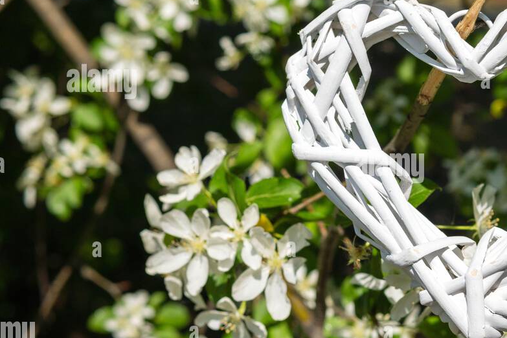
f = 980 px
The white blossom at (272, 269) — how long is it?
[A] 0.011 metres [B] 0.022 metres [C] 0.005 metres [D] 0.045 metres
D

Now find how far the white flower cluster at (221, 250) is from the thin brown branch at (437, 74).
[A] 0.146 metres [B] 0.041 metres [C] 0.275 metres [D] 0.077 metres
A

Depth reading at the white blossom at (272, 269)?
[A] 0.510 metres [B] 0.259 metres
A

